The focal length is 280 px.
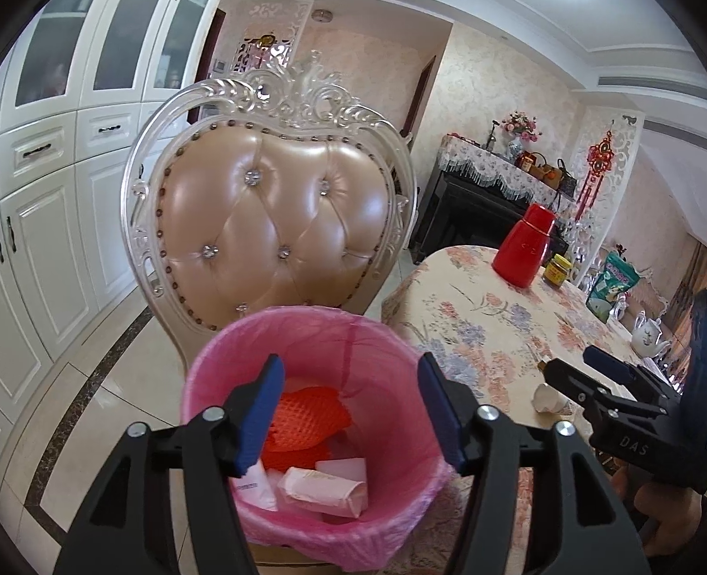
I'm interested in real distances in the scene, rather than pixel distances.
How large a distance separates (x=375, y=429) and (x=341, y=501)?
4.35 inches

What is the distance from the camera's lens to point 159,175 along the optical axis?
0.987 ft

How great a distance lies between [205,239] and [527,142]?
3.119m

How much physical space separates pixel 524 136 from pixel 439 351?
8.950 feet

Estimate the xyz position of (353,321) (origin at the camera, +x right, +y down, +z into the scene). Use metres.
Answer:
(0.000, 0.038, 0.307)

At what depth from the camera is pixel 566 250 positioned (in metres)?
2.275

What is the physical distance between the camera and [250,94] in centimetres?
34.4

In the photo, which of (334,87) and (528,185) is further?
(528,185)

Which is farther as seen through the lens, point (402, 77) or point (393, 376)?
point (402, 77)

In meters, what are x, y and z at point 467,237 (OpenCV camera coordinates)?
(1.048, -0.460, 2.399)

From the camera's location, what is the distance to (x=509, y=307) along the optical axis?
1.861 ft

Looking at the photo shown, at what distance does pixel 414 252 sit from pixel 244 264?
2313 millimetres

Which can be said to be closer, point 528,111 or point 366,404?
point 366,404

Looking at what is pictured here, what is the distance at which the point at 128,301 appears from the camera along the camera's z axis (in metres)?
1.139

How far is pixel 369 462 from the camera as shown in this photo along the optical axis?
310 mm

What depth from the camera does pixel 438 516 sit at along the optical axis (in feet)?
0.638

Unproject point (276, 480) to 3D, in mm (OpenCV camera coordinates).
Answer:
(-88, 223, 257)

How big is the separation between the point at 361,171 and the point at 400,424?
416 millimetres

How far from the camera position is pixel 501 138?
224.1cm

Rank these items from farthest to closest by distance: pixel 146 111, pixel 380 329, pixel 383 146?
pixel 146 111
pixel 383 146
pixel 380 329

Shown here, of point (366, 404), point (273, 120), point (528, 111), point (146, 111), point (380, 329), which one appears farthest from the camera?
point (528, 111)

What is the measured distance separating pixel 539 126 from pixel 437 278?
9.543 feet

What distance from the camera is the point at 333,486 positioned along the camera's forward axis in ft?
0.807
